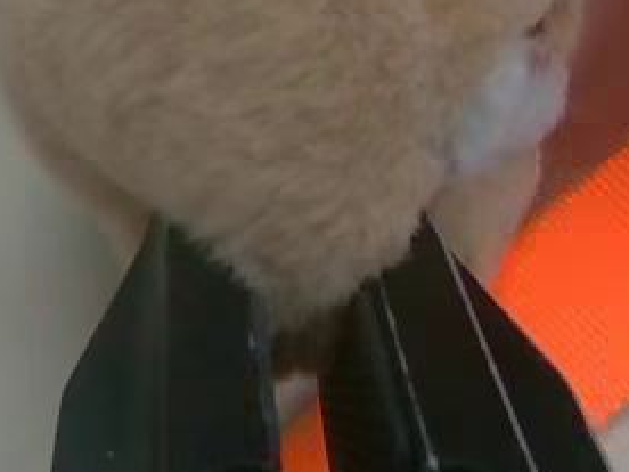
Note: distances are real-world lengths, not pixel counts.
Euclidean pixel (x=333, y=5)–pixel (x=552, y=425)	3.4 centimetres
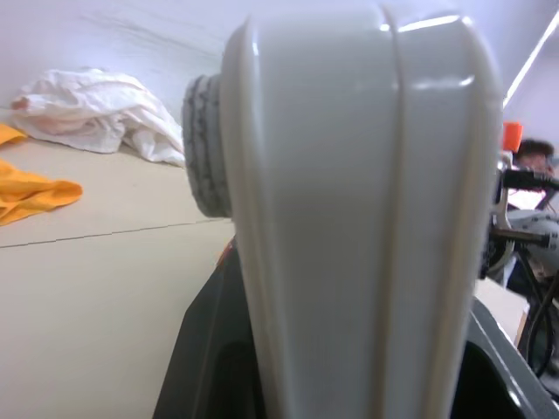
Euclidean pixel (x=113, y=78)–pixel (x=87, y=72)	4.3 centimetres
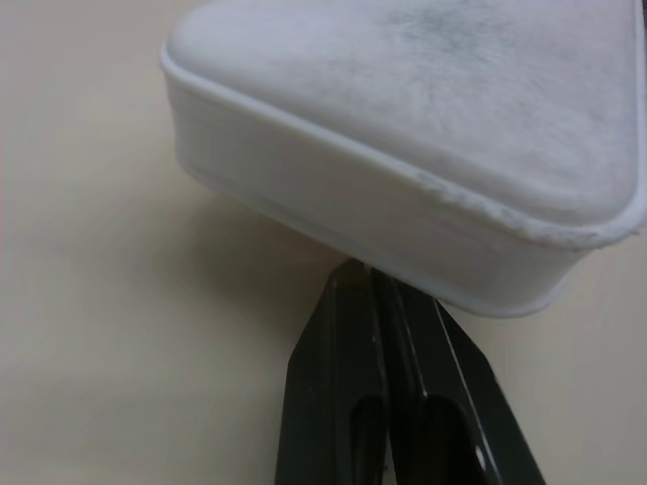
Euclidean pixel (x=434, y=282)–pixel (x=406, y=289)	0.6 centimetres
